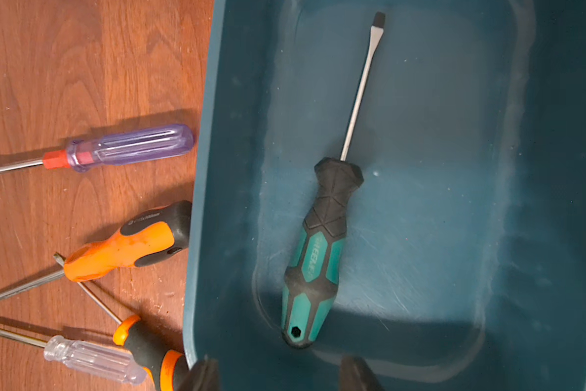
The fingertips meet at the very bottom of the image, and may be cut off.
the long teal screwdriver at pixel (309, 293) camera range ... 0.175 meters
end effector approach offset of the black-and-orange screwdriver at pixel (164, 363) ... 0.077 meters
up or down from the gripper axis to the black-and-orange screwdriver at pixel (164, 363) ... down
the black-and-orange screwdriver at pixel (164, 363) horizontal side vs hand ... left
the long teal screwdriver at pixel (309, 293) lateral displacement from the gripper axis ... 0.011 meters right
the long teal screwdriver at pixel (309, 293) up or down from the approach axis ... down
